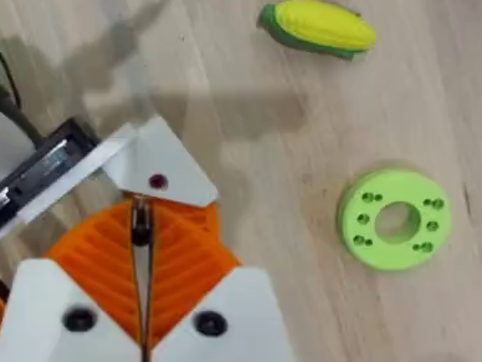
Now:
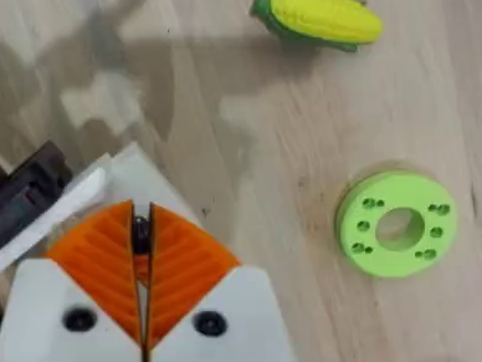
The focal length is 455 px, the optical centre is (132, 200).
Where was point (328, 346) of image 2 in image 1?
[333, 341]
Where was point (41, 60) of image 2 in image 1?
[67, 62]
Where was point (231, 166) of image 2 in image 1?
[239, 162]
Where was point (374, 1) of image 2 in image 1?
[367, 13]
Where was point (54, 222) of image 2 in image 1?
[87, 171]
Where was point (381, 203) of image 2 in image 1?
[379, 197]
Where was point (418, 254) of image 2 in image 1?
[415, 247]
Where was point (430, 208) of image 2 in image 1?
[425, 202]
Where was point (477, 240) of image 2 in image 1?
[472, 237]
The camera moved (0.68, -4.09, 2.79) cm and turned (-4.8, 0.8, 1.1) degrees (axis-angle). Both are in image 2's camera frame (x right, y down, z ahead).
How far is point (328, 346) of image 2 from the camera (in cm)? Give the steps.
Match in image 1: (333, 341)
Lens distortion: small
With the camera's turn undone = (333, 341) rotated by (4.8, -0.8, -1.1) degrees = (323, 296)
Parallax in y = 296 - 346 = -50 px
Pixels from centre = 296 - 200 = 96 px
Depth = (focal length * move down - pixels from centre * move ahead) / parallax = (455 * (-4.09) - 96 * 2.79) / (-50) = (-1860.95 - 267.84) / (-50) = -2128.79 / (-50) = 42.6 cm
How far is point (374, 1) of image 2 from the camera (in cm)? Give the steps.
Match in image 1: (367, 13)
Lens distortion: small
With the camera's turn undone = (367, 13) rotated by (4.8, -0.8, -1.1) degrees = (364, -36)
Parallax in y = -36 - 1 = -37 px
Pixels from centre = -36 - 200 = -236 px
Depth = (focal length * move down - pixels from centre * move ahead) / parallax = (455 * (-4.09) - (-236) * 2.79) / (-37) = (-1860.95 - (-658.44)) / (-37) = -1202.51 / (-37) = 32.5 cm
